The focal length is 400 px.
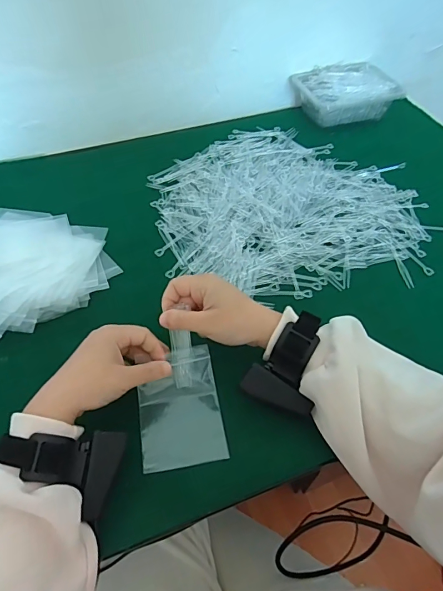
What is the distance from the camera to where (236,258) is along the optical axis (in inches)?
20.88

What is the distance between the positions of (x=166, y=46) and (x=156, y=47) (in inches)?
0.67

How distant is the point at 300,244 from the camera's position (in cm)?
54.2

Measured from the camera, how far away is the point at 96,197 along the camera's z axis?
2.023 ft

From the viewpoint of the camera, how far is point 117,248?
1.793ft

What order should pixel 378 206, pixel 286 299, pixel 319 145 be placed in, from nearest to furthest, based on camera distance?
1. pixel 286 299
2. pixel 378 206
3. pixel 319 145

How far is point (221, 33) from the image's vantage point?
0.651 m

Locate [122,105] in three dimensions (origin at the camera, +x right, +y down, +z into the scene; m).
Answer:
(-0.172, -0.329, 0.696)

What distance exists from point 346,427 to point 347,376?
1.80 inches

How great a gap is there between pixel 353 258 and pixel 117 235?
32.5cm

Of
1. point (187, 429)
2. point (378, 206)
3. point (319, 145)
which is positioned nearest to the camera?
point (187, 429)

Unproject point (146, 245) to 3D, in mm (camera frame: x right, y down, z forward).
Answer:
(-103, -69, 553)

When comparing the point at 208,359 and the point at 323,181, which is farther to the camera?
the point at 323,181

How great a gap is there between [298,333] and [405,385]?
106 mm

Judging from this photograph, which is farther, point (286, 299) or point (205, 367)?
point (286, 299)

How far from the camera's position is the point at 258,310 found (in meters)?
0.398

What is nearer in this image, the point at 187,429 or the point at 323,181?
the point at 187,429

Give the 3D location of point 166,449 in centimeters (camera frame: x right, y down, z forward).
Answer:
(-5.3, 15.0, 39.3)

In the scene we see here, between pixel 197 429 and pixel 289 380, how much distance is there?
0.346ft

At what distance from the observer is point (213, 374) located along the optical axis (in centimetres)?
42.5

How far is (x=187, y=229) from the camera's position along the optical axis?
0.568m

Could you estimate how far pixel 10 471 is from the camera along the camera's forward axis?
300mm

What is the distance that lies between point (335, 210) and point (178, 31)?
1.257 feet
